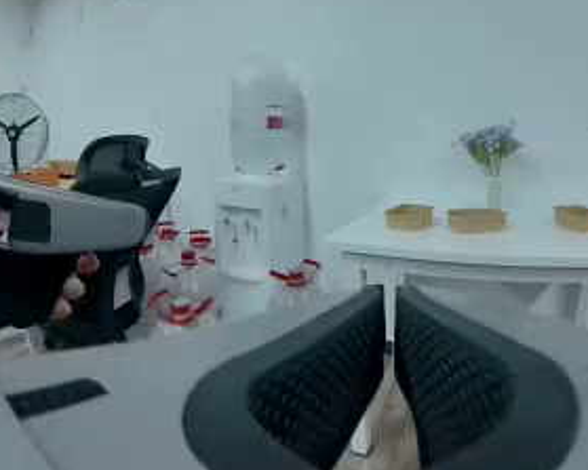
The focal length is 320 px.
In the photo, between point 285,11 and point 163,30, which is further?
point 163,30

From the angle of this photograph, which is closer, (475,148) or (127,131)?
(475,148)

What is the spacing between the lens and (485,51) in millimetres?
958

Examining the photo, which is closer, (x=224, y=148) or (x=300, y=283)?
(x=300, y=283)

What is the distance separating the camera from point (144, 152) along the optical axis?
48.32 inches

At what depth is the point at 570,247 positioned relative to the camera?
0.605m

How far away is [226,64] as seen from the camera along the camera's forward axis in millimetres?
1675

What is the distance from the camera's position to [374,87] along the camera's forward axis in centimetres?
125.7

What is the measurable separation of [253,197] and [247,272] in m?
0.339

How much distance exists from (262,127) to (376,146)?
51.1 cm

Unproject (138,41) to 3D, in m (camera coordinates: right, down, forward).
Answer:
(-1.268, -1.339, 2.102)

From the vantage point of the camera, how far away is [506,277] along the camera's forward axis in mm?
663

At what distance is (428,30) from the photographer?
3.457ft

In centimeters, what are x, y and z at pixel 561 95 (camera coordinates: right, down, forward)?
(102.6, -48.4, 85.2)

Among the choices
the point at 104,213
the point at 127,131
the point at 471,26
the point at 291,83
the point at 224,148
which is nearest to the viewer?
the point at 104,213

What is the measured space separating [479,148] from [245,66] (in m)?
1.058

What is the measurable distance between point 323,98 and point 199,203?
1.047m

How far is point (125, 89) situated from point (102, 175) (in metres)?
1.762

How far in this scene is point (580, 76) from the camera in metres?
0.785

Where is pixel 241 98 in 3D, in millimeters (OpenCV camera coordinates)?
(-253, -577, 1326)

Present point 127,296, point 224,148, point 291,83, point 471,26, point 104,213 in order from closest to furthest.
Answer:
point 104,213, point 471,26, point 127,296, point 291,83, point 224,148

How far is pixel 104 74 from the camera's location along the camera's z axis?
2422mm

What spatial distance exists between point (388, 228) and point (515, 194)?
2.056ft
